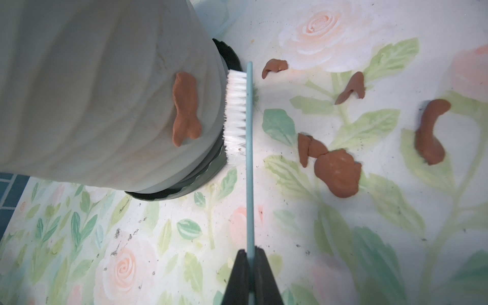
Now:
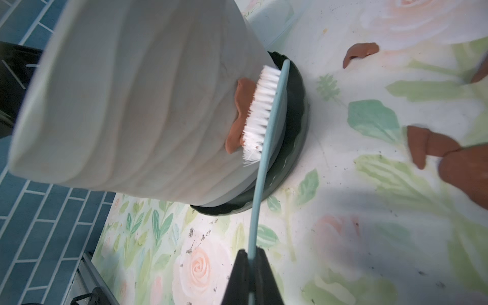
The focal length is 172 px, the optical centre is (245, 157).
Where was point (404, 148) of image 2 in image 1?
[296, 151]
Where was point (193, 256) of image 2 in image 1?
[119, 257]
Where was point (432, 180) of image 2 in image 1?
[310, 175]
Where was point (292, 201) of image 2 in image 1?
[215, 196]
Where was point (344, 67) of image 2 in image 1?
[263, 78]
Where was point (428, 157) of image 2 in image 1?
[309, 158]
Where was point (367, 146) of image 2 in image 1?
[273, 147]
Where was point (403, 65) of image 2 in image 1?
[302, 83]
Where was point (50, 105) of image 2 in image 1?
moved
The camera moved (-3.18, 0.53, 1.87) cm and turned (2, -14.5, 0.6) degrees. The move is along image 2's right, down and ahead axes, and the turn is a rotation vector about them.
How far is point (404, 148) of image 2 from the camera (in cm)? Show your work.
Match in image 1: (296, 151)
Lens distortion: small
Without the rotation = (296, 151) rotated by (-2, 14.5, -0.6) degrees = (348, 156)
Parallax in x = 348 - 404 = -56 px
Pixels from centre = 348 - 245 = 103 px
Depth = (focal length * move right - pixels from centre * move ahead) / parallax = (172 * (-3.18) - 103 * 1.87) / (-56) = (-546.96 - 192.61) / (-56) = -739.57 / (-56) = 13.2 cm
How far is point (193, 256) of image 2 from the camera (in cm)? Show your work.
Match in image 1: (119, 257)
Lens distortion: small, but non-square pixels can throw off triangulation
Depth by eye: about 23.3 cm
